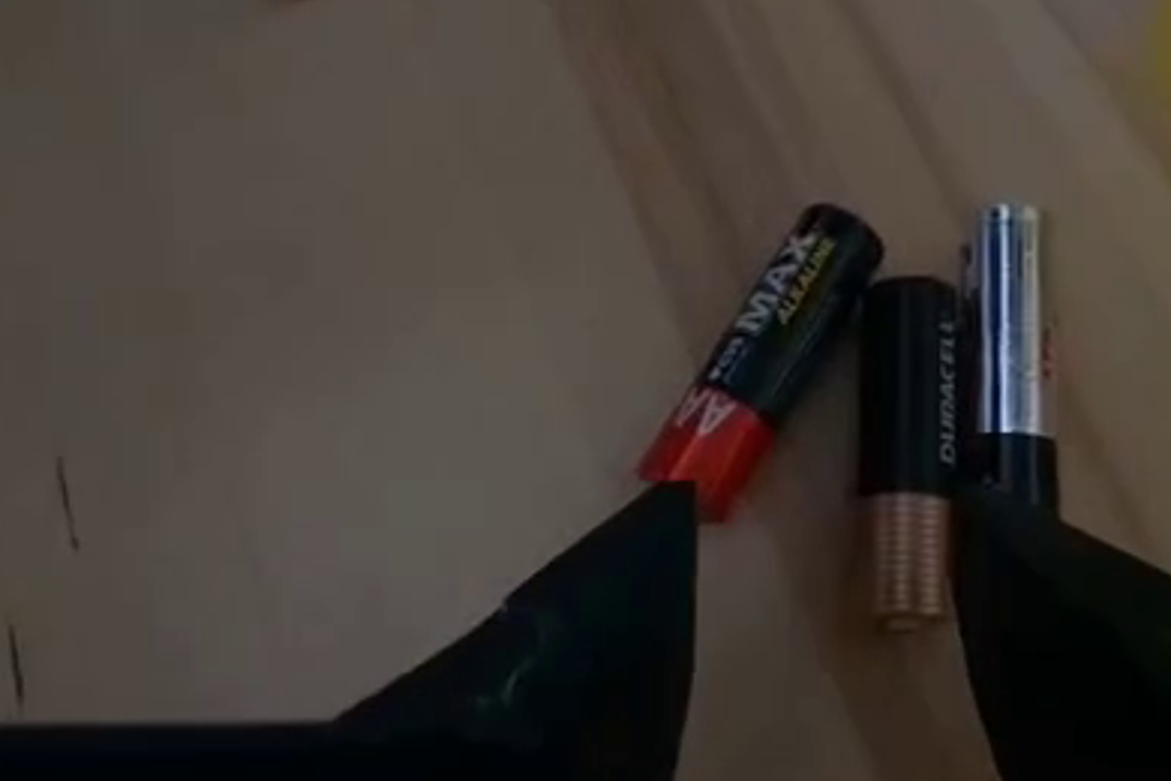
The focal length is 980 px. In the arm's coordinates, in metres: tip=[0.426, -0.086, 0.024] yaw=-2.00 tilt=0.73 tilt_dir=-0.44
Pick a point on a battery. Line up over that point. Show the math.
Battery: pixel (779, 334)
Going straight down, the gripper lands at: (803, 561)
Offset right in the image ≈ -0.004 m
Offset up in the image ≈ 0.029 m
Image right, in the arm's axes = (cos(yaw), sin(yaw)) = (cos(-2.00), sin(-2.00)) = (-0.416, -0.909)
Image up, in the arm's axes = (-sin(yaw), cos(yaw)) = (0.909, -0.416)
Move = offset right × image right + offset up × image up = -0.004 × (-0.416, -0.909) + 0.029 × (0.909, -0.416) = (0.028, -0.008) m
New position = tip + move = (0.426, -0.086) + (0.028, -0.008) = (0.454, -0.094) m
Distance to move = √(0.028² + (-0.008)²) = 0.029 m
Lined up before the move (within 0.02 m)? 0.029 ≥ 0.02, so no
